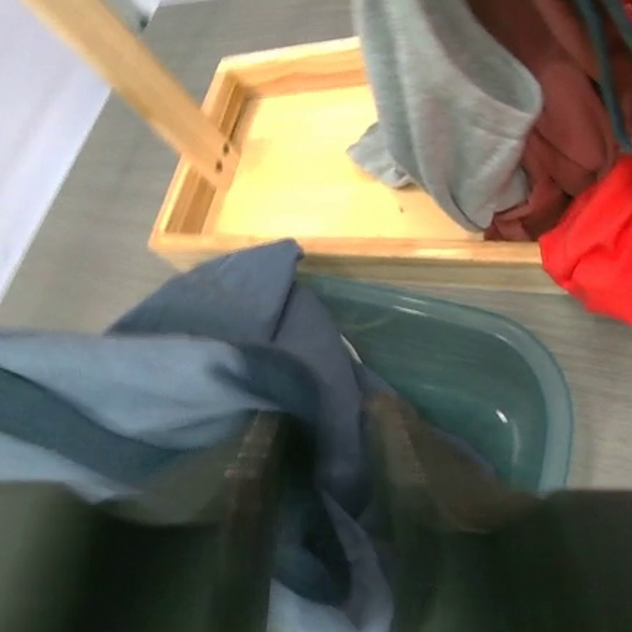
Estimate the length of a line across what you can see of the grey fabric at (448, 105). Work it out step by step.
Actual size ≈ 8.2 cm
Opposite edges: (377, 103), (539, 108)
Apparent size = √((539 - 377)² + (108 - 103)²) = 162 px
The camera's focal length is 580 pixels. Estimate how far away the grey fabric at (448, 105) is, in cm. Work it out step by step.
Distance = focal length × actual size / apparent size = 580 × 8.2 / 162 = 29.4 cm
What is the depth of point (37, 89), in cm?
79.0
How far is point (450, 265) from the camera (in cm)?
44.1
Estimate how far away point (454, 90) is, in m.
0.262
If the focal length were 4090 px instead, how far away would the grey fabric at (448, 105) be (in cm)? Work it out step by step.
Distance = focal length × actual size / apparent size = 4090 × 8.2 / 162 = 207.0 cm
